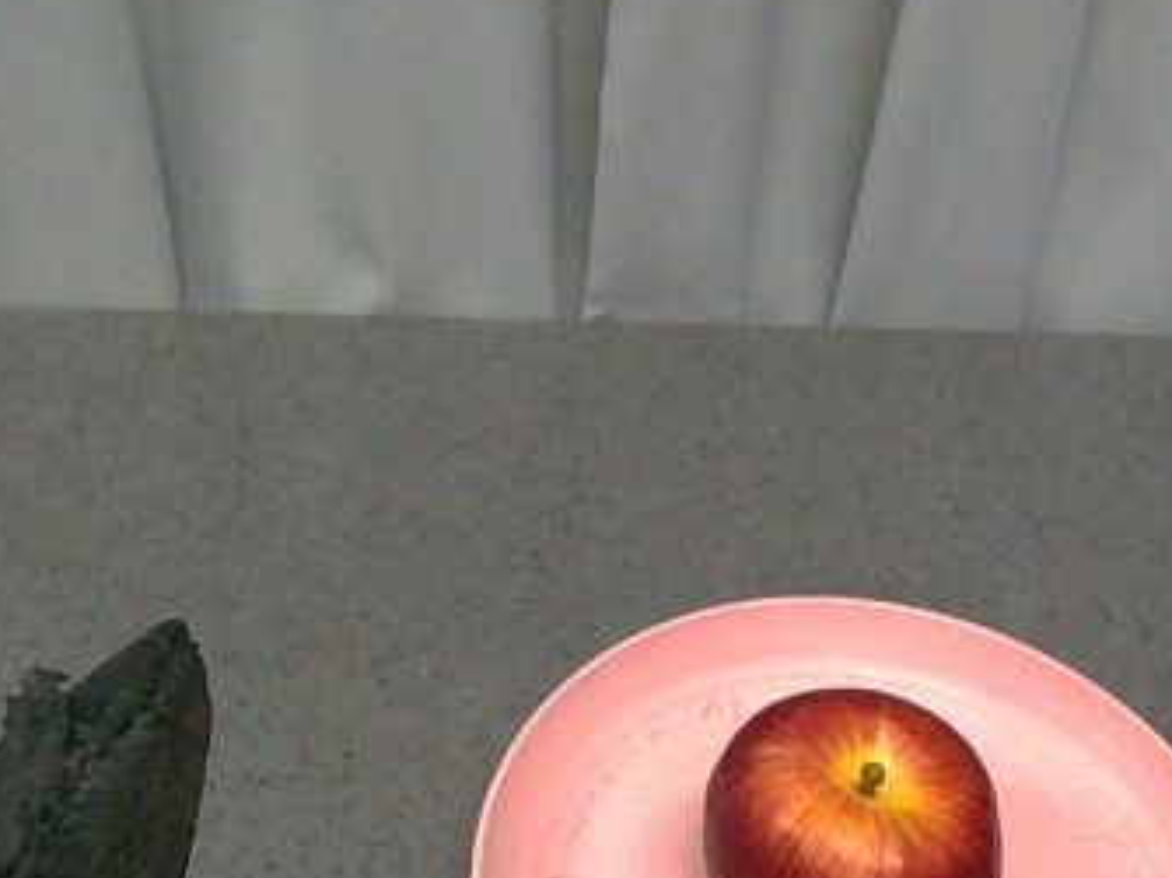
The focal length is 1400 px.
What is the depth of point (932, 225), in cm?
68.2
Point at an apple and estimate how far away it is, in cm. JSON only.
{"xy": [848, 802], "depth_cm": 35.9}
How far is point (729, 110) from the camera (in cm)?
64.3
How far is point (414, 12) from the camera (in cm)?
61.3
